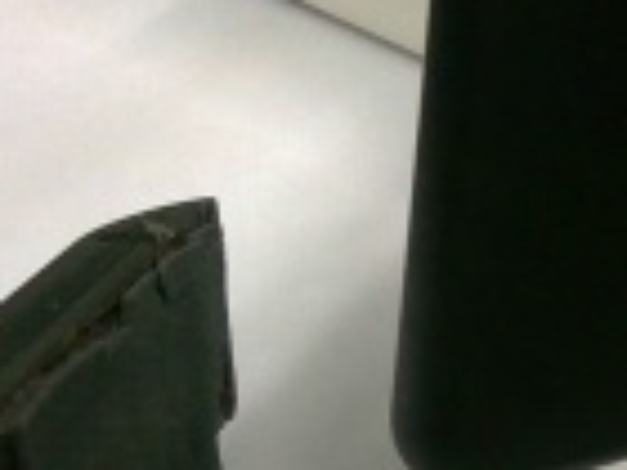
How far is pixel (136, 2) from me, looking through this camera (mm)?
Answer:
~393 mm.
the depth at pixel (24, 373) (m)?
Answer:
~0.068 m.
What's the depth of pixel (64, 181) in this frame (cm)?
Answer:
~32.3 cm.
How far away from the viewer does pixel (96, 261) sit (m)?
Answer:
~0.084 m.
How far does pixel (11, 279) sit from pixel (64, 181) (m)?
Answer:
~0.041 m.
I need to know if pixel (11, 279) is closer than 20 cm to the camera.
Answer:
Nope.
